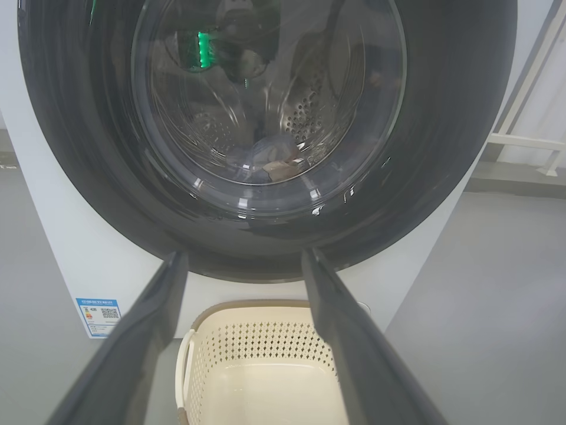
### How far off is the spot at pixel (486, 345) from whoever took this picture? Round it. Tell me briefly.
Close to 68 centimetres.

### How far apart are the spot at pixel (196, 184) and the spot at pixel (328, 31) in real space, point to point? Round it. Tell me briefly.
Around 23 centimetres, point to point.

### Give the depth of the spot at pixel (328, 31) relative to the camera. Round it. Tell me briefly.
Somewhere near 30 centimetres.

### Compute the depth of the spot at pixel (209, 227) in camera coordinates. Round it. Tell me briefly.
Estimated at 39 centimetres.

